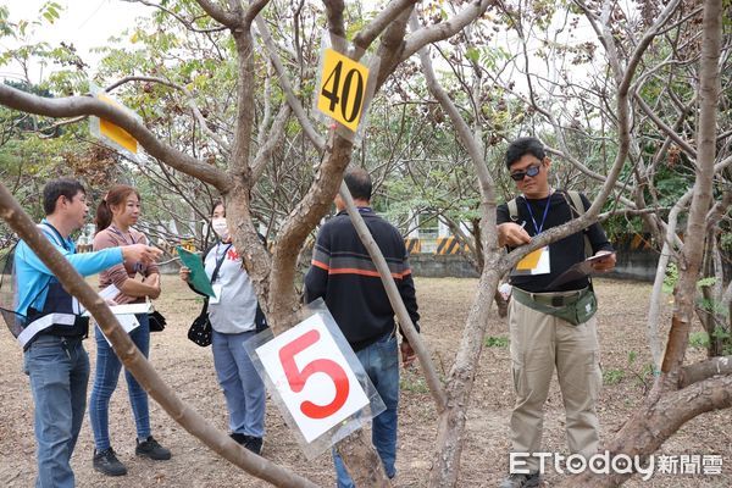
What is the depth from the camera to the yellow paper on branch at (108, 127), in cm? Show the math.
Edges: (91, 85), (138, 161)
True size parallel to the image plane ≈ 24.7 cm
Size in the image = √((138 − 91)² + (161 − 85)²) = 89 px
Focal length ≈ 590 px
Distance from the camera = focal length × true size ÷ size in the image = 590 × 24.7 ÷ 89 = 163.7 cm
